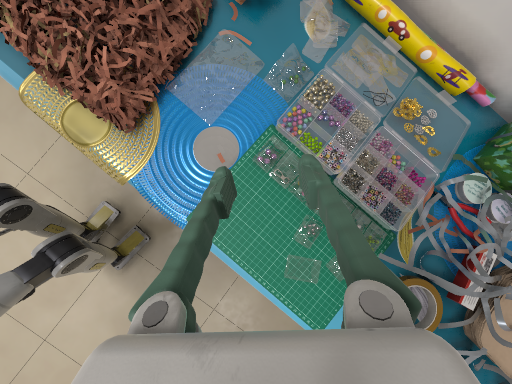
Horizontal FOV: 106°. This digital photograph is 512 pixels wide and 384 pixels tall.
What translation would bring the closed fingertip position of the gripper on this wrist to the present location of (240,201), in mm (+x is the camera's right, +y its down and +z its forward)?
(-35, 29, 153)

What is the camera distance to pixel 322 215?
0.409 ft

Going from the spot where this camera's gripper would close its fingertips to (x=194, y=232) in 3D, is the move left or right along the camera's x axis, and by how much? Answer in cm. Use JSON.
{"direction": "left", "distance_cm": 4.4}

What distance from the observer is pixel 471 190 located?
34.7cm

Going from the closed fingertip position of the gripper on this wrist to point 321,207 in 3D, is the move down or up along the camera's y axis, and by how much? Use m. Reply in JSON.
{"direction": "down", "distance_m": 0.022}

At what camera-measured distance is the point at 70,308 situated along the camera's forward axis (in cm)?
99.5

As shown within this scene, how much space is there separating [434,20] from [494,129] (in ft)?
0.77

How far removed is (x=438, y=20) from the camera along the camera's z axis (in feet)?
1.09

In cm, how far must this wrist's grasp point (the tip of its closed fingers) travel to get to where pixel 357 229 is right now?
9.7

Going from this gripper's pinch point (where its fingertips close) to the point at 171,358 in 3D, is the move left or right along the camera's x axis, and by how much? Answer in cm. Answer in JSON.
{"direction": "left", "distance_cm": 3.1}

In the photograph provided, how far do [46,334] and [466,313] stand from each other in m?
1.64

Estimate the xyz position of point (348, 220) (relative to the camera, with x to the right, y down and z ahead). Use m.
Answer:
(0.047, 0.014, 0.099)

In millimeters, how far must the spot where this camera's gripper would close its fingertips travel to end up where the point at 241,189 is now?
158

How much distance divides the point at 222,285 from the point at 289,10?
111.6cm

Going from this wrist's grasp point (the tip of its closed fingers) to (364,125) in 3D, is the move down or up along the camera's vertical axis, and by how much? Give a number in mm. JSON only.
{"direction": "up", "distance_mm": 106}

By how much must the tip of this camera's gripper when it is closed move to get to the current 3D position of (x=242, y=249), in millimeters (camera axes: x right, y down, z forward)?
(-32, 109, 150)

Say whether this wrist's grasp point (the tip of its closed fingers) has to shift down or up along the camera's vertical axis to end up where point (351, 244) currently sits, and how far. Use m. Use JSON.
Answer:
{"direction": "down", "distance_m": 0.036}

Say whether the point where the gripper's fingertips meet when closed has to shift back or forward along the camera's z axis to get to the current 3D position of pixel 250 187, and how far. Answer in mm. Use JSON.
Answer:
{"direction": "forward", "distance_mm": 155}

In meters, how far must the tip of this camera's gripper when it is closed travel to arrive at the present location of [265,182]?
0.16

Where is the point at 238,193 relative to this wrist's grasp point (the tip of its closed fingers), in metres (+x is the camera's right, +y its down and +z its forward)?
(-0.039, 0.015, 0.153)
